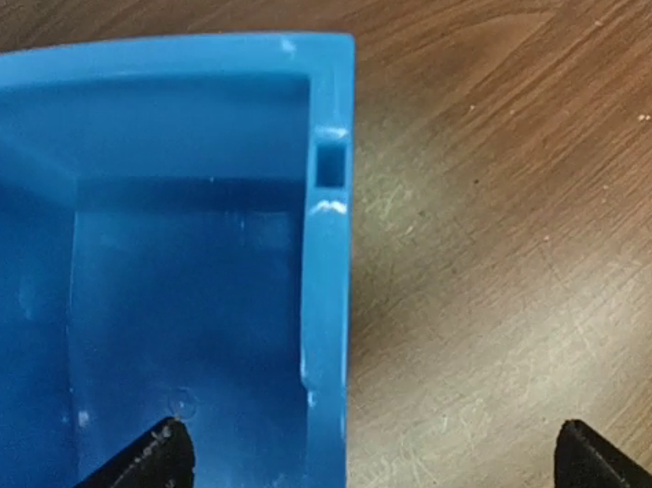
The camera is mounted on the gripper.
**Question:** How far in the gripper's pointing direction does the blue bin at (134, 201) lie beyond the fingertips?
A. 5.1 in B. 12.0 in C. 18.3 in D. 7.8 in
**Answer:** A. 5.1 in

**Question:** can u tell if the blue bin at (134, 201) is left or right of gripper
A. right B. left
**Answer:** B. left

